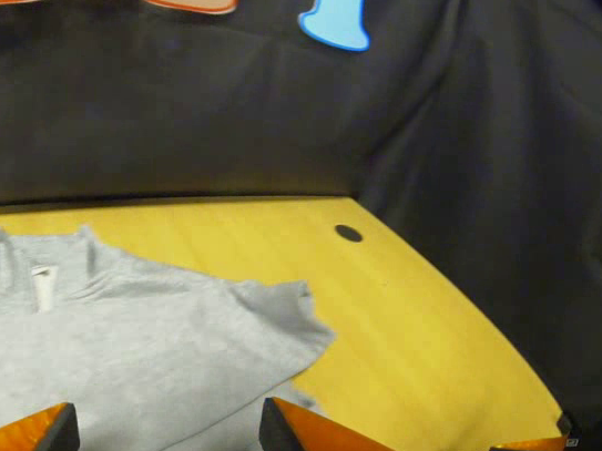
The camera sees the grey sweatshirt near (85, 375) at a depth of 21.5 centimeters.
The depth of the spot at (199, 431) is 20.8 centimeters.
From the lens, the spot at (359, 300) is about 45.6 centimeters away.
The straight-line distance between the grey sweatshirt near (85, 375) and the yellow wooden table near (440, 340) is 43.0 centimeters.
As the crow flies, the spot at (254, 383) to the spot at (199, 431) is 6.8 centimeters.
